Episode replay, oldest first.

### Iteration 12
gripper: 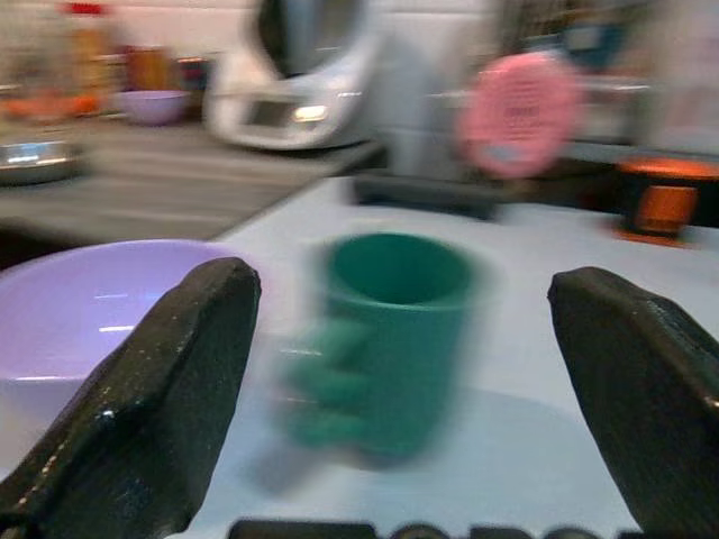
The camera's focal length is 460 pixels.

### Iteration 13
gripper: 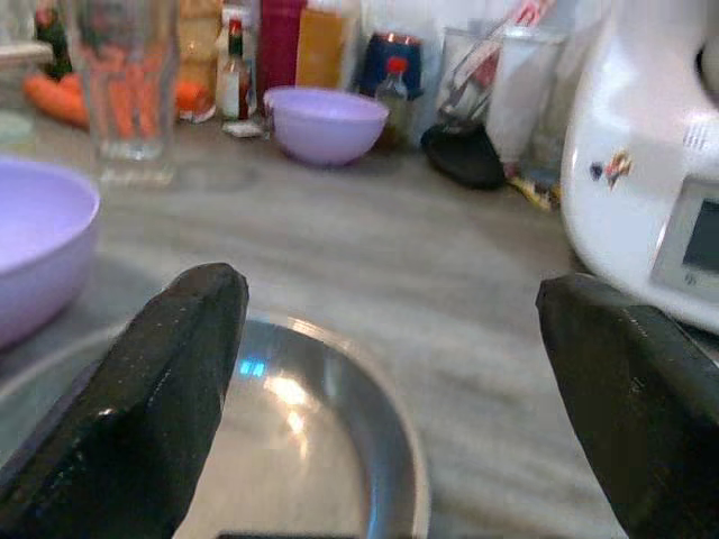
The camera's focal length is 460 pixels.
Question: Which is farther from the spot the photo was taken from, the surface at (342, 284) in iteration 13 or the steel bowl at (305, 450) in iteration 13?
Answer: the surface at (342, 284) in iteration 13

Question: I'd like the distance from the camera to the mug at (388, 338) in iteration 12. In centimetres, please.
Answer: 18.3cm

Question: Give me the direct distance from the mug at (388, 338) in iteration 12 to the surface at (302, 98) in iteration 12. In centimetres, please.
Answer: 70.8cm

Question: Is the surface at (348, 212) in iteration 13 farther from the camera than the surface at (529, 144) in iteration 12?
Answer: no

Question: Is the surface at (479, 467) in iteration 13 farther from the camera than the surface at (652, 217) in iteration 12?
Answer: no

